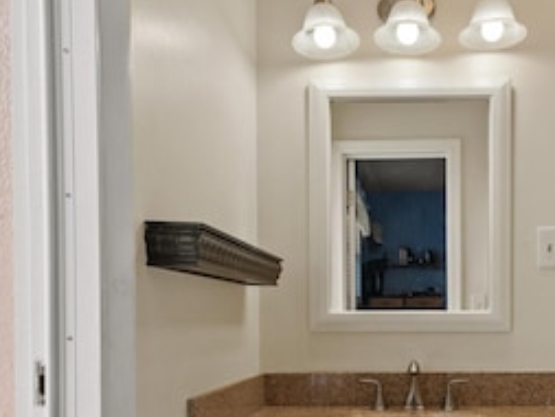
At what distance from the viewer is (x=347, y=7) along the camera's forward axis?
1.90m

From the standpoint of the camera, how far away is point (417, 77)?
1.79m

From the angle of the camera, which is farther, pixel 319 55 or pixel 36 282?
pixel 319 55

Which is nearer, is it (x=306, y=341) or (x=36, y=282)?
(x=36, y=282)

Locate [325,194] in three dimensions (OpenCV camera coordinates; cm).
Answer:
(16, -4, 181)

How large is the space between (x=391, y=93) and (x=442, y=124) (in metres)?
0.18

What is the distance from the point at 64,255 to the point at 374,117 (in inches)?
42.3

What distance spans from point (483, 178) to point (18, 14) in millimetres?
1197

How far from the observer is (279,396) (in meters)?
1.72

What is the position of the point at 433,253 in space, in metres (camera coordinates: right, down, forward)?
(0.47, 0.13, 1.71)

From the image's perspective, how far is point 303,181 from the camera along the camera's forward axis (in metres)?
1.84

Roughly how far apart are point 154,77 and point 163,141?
0.11m

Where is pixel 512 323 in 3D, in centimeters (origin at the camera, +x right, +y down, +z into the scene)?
(70, 34, 161)

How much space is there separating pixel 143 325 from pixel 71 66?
433mm

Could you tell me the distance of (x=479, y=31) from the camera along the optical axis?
5.49ft

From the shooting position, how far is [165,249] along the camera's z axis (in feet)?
3.57

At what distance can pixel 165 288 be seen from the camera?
1174 mm

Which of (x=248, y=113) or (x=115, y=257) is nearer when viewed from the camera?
(x=115, y=257)

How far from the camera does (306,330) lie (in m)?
1.76

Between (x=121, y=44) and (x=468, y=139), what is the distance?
1040mm

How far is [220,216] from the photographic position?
1.50 meters
